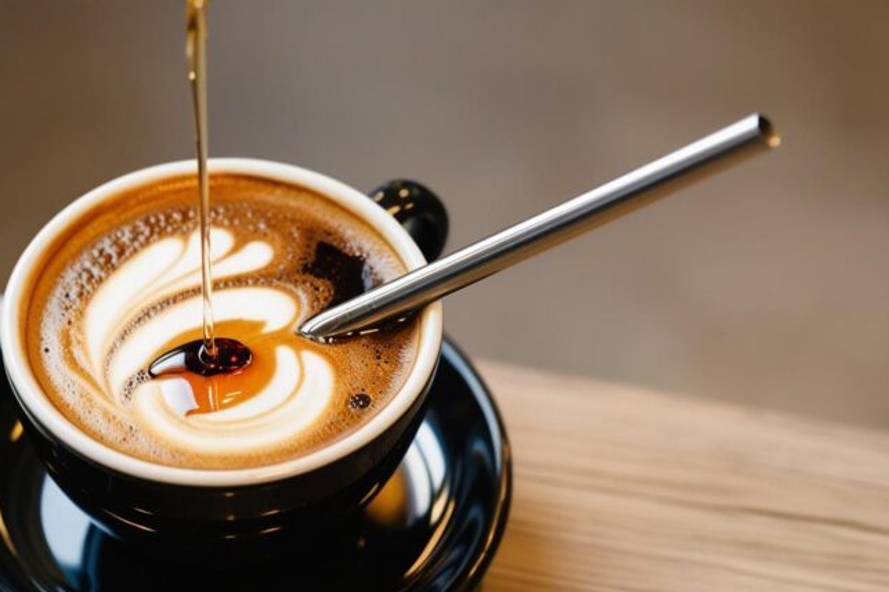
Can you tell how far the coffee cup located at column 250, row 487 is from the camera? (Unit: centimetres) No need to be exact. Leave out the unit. 37
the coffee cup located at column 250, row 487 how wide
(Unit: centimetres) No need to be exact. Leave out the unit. 10
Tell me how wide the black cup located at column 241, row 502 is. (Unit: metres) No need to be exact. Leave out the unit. 0.09
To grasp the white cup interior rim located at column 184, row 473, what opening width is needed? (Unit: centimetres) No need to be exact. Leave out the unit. 10
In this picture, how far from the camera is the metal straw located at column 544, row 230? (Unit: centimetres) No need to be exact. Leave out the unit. 40
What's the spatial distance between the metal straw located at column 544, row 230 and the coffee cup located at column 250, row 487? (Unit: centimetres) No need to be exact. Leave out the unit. 9
